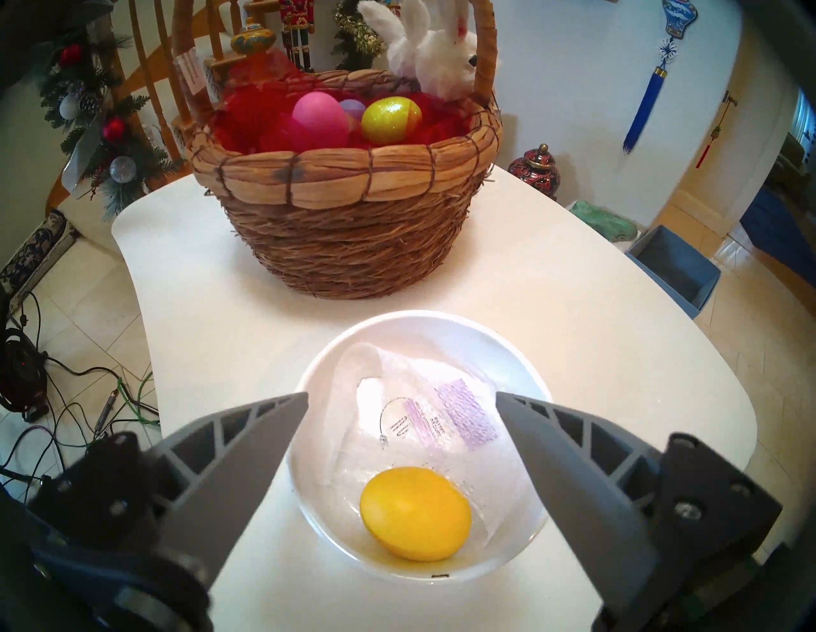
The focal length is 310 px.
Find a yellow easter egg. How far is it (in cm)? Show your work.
Pixel: (414, 511)
Opposite edges: (369, 480), (462, 547)
Apparent span = sqrt((462 - 369)^2 + (547 - 480)^2) = 115 px
Real span ≈ 5.0 cm
Distance from the camera = focal length * real span / apparent span = 310 * 5.0 / 115 = 13.5 cm
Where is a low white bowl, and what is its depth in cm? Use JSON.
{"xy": [318, 366], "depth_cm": 16.6}
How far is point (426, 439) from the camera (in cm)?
18.2
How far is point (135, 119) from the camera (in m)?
0.693
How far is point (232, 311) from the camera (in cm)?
25.2
